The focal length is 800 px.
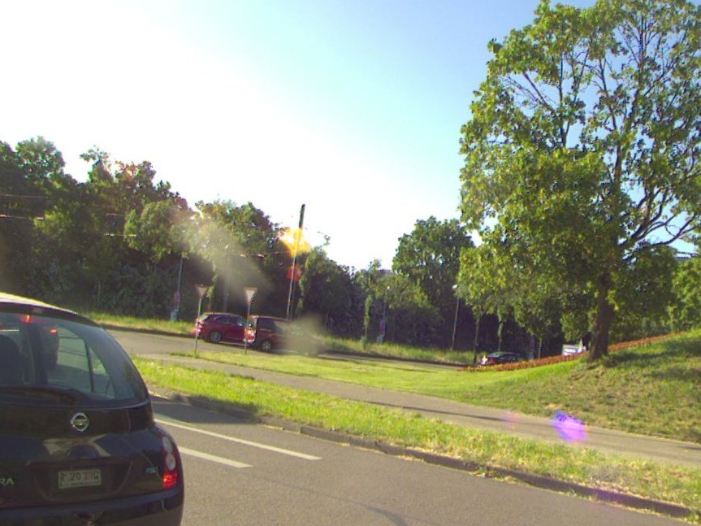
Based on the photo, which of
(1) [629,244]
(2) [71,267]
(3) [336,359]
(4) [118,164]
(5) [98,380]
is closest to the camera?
(5) [98,380]

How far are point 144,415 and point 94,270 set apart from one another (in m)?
70.5

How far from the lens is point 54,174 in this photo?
76.0m

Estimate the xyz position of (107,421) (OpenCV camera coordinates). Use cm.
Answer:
(-122, 77, 406)

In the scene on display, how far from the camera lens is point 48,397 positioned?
386 cm

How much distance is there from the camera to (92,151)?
78.3 m

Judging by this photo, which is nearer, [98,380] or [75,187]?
[98,380]

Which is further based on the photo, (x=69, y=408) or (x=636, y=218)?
(x=636, y=218)

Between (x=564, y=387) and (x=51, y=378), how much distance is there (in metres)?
20.1

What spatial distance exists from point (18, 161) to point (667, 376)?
67.3 metres

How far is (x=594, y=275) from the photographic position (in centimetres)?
2361

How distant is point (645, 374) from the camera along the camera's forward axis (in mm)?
21439

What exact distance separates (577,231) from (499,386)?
576 cm

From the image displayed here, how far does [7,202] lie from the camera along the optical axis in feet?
221

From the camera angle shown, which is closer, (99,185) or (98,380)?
(98,380)

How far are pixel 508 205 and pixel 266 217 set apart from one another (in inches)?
2351

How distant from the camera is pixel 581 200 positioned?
21169 millimetres

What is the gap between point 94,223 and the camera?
7561 centimetres

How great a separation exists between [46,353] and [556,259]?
1723 centimetres

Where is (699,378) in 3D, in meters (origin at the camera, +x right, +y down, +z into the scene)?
(8.97, 2.82, 19.86)

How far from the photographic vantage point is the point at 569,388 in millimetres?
22167

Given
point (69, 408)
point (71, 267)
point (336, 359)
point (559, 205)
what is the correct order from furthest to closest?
point (71, 267)
point (336, 359)
point (559, 205)
point (69, 408)

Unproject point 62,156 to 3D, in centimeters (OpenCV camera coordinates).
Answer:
(-2700, -941, 7884)
